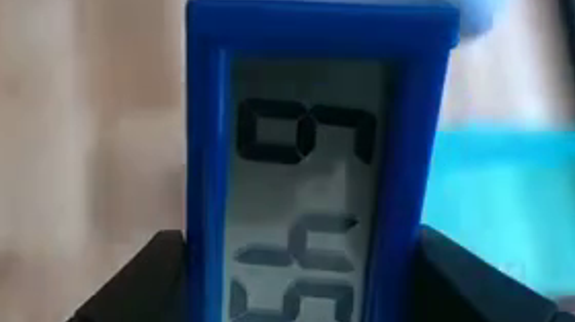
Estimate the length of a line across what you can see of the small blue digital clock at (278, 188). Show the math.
Actual span ≈ 3.2 cm
Endpoints: (187, 188), (426, 188)
Span in the image = 426 − 187 = 239 px
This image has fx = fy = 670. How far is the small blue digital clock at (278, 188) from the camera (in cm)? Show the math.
Depth = focal length × actual span / span in the image = 670 × 3.2 / 239 = 9.0 cm
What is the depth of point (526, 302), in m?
0.078
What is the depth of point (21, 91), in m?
0.224
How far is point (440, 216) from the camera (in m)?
0.346
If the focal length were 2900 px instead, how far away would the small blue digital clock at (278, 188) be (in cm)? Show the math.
Depth = focal length × actual span / span in the image = 2900 × 3.2 / 239 = 38.8 cm
